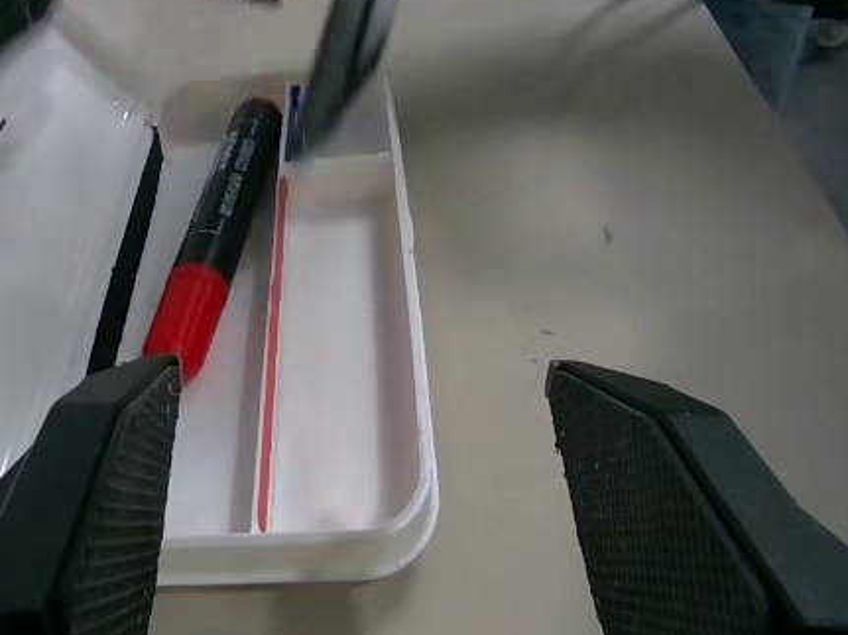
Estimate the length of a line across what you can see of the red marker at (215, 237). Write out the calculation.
Real span ≈ 1.6 cm
Edges: (190, 228), (242, 247)
Apparent span = √((242 - 190)² + (247 - 228)²) = 55 px
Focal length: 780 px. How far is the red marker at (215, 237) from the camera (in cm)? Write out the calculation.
Depth = focal length × real span / apparent span = 780 × 1.6 / 55 = 22.7 cm
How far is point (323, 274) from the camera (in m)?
0.23
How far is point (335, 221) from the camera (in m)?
0.25
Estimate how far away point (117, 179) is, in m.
0.25
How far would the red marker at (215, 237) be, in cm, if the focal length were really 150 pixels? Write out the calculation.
Depth = focal length × real span / apparent span = 150 × 1.6 / 55 = 4.4 cm
